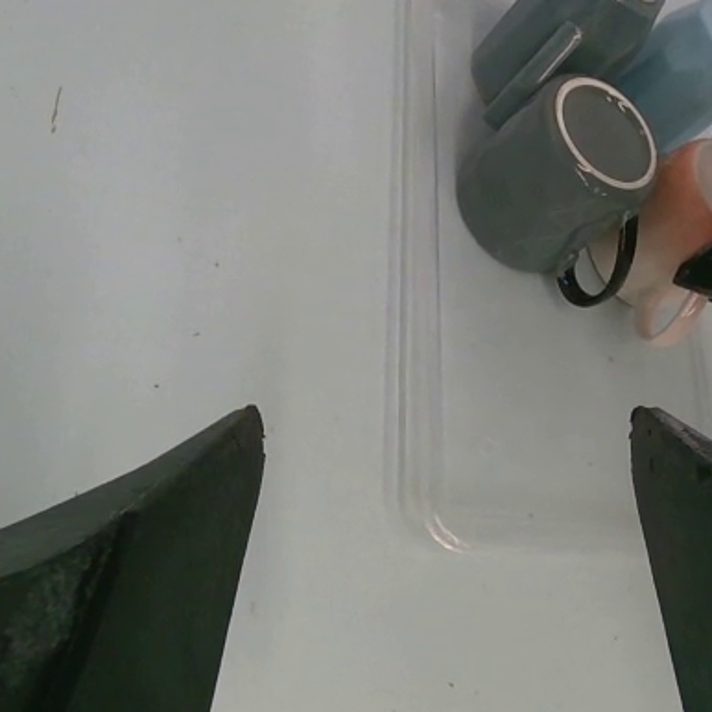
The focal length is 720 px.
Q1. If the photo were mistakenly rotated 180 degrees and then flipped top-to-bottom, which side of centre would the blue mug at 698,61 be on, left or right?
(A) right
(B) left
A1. (B) left

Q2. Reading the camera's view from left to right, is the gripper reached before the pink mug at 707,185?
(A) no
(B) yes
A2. (B) yes

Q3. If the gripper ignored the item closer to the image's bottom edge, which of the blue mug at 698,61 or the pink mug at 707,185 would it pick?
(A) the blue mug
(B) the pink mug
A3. (A) the blue mug

